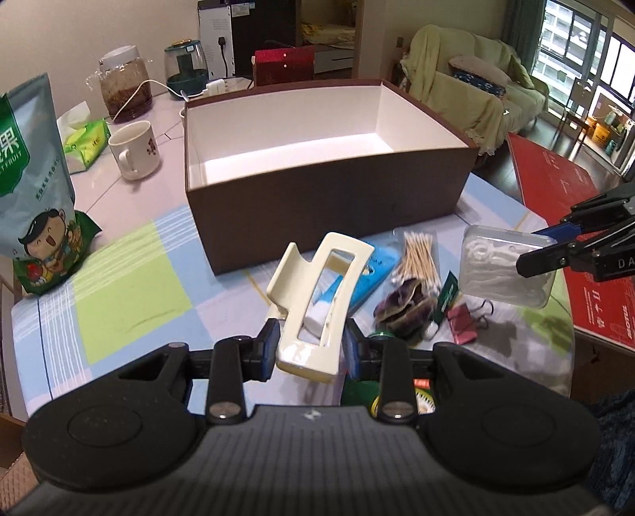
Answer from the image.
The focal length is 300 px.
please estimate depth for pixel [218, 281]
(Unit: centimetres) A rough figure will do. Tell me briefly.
Along the camera's viewing axis, pixel [218, 281] is 32 cm out.
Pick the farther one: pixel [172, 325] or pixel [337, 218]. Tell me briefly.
Comparing pixel [337, 218] and pixel [172, 325], the more distant object is pixel [337, 218].
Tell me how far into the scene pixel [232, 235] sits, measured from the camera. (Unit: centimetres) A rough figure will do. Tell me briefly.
Pixel [232, 235] sits 29 cm from the camera.
